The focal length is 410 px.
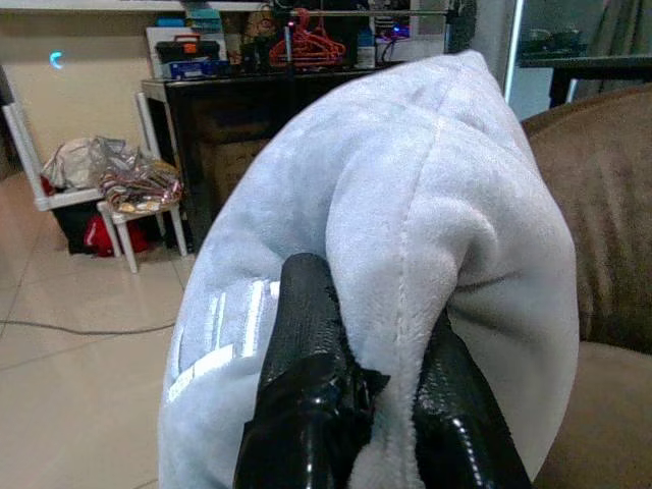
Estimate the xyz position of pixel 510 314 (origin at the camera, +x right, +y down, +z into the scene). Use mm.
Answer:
(42, 17, 95)

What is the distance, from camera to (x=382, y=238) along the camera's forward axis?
0.065 m

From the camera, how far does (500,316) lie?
0.313 ft

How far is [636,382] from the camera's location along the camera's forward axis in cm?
46.5

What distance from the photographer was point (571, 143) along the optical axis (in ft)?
1.720

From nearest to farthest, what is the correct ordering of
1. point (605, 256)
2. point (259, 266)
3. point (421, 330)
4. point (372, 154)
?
point (421, 330)
point (372, 154)
point (259, 266)
point (605, 256)

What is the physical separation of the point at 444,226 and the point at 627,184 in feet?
1.845

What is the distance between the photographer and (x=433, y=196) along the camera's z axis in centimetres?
7.0

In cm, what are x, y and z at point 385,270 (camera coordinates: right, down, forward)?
(0.9, 0.4, 6.3)

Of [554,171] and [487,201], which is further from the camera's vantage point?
[554,171]

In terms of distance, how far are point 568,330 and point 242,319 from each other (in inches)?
3.21

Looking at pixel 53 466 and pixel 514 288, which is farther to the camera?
pixel 53 466

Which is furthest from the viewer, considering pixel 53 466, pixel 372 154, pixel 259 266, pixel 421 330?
pixel 53 466

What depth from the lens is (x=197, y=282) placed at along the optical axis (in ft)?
0.414

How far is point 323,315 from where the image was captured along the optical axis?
0.214ft

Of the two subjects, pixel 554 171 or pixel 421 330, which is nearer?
pixel 421 330

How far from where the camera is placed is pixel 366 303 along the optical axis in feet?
0.202

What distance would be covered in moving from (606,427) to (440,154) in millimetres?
453

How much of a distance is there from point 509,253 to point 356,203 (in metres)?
0.035

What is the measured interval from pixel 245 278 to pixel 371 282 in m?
0.061

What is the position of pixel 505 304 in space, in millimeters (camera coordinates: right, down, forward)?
(40, 14, 94)

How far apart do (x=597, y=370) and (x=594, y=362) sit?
0.017 metres

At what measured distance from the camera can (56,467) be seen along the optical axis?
2.801ft
